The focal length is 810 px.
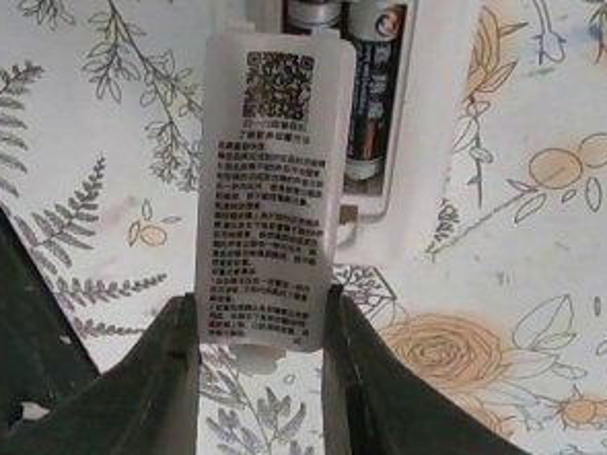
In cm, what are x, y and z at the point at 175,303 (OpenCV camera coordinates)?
(-2.2, 1.3, 13.7)

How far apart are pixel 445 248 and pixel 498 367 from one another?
0.055 metres

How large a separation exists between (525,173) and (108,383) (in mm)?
121

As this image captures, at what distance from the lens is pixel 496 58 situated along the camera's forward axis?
0.166m

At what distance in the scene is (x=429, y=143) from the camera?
0.153m

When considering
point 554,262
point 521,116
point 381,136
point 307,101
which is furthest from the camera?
point 554,262

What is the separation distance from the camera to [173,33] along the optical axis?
0.168 m

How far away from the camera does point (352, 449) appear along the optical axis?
9.2 centimetres

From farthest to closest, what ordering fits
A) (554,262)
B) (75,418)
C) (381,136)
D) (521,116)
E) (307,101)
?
1. (554,262)
2. (521,116)
3. (381,136)
4. (307,101)
5. (75,418)

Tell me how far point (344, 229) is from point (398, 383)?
0.213 ft

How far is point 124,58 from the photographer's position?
0.568ft

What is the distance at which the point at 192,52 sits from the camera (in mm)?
171

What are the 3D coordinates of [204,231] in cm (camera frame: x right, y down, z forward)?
(-1.7, 0.1, 13.8)

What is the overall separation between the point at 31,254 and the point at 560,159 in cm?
14.1

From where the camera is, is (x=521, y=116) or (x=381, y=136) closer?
(x=381, y=136)

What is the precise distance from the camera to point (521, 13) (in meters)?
0.159

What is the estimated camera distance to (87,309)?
0.239 metres

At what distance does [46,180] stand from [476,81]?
4.23 inches

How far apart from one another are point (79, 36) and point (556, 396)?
175 millimetres

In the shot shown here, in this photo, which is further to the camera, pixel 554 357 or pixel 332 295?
pixel 554 357

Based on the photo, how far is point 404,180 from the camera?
156 millimetres

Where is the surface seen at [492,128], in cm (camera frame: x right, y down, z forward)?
(4.2, -2.2, 18.0)

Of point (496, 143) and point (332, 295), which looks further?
point (496, 143)
